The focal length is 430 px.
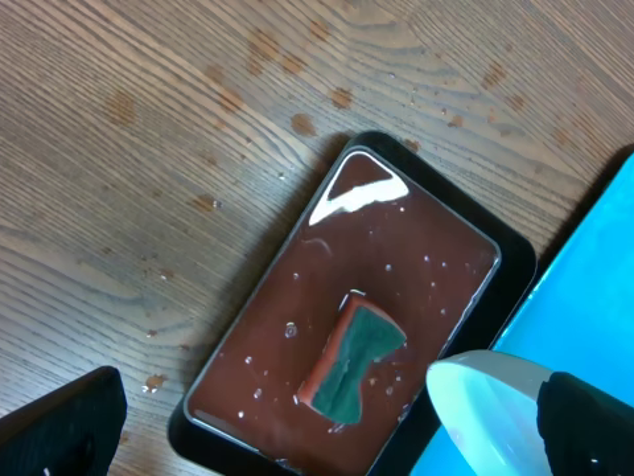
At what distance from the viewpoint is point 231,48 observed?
315 mm

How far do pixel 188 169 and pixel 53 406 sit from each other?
0.855ft

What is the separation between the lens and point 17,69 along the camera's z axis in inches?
11.45

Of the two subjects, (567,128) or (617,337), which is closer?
(567,128)

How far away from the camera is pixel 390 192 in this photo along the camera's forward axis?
1.134 feet

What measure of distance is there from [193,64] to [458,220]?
241 mm

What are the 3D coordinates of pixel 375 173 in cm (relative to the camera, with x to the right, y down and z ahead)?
(4.7, -5.1, 34.2)

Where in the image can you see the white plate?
[490, 410]

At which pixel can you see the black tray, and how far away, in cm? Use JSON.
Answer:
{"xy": [206, 398], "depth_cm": 33.4}

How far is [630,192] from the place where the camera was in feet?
1.28

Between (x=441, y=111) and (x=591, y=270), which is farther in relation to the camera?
(x=591, y=270)

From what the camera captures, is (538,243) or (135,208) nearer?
(135,208)

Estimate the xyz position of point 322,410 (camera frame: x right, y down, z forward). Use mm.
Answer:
(5, 139, 344)

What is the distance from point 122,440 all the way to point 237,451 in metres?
0.09

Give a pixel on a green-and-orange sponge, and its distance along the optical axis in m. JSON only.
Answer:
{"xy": [357, 357], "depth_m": 0.344}

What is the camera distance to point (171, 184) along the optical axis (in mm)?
317

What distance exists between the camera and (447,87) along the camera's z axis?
1.147 ft

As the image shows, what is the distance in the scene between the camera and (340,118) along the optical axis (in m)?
0.34

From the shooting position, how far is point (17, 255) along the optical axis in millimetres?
303

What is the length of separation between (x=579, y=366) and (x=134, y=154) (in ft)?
1.43
